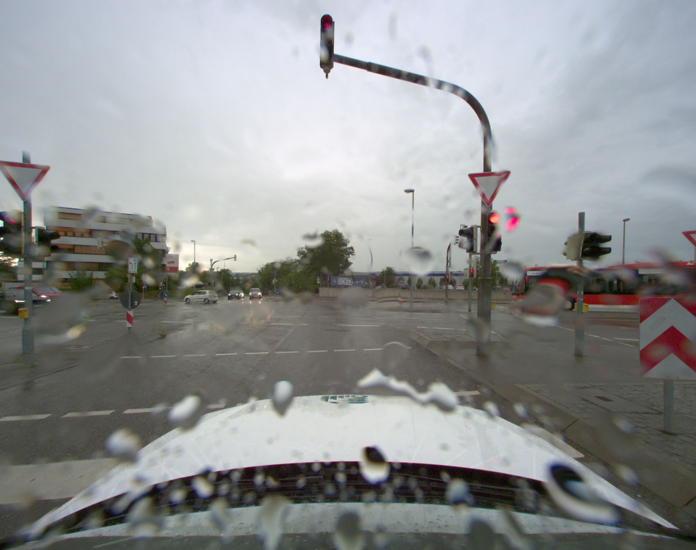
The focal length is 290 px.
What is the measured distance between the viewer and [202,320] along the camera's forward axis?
14805 mm

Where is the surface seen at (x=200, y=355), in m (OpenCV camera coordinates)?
(-3.44, 1.84, 6.58)

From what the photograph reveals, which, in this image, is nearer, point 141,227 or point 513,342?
point 513,342

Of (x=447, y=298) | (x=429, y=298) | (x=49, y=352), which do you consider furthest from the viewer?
(x=429, y=298)

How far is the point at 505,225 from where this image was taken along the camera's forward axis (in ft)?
20.7

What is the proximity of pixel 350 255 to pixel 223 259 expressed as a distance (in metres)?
21.3

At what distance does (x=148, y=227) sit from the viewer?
60.0m

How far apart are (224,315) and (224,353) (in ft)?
40.3

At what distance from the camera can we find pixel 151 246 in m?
60.2

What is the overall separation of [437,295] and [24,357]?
1308 inches

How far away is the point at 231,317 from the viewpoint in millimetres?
15711

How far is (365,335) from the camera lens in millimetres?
9025

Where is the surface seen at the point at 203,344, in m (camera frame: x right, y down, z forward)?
(-4.04, 1.92, 7.91)

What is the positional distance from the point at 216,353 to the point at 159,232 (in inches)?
2621

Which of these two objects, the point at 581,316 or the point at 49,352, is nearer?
the point at 581,316

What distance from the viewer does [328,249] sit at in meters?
47.0

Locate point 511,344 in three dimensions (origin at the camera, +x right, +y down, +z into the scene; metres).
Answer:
(4.20, 1.78, 7.58)

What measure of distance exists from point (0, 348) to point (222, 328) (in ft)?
19.3

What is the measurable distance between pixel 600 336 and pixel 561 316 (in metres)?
0.36

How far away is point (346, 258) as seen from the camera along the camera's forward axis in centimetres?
5182

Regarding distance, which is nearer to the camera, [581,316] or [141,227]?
[581,316]

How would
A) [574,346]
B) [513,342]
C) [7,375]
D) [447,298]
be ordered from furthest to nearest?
[447,298], [513,342], [7,375], [574,346]

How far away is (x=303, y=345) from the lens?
25.2 feet
